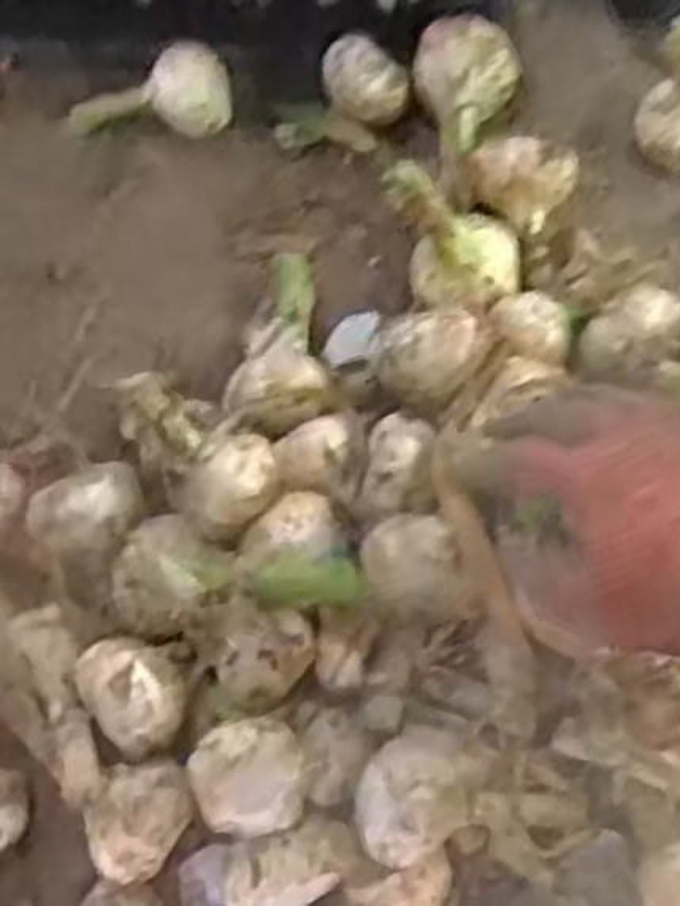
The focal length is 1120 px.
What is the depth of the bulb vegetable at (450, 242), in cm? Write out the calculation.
Edges: (426, 169), (426, 306)
True size ≈ 7.1 cm
Size in pixels = 306 - 169 = 137 px
Distance from the camera = focal length · true size / size in pixels = 1120 · 7.1 / 137 = 58.0 cm
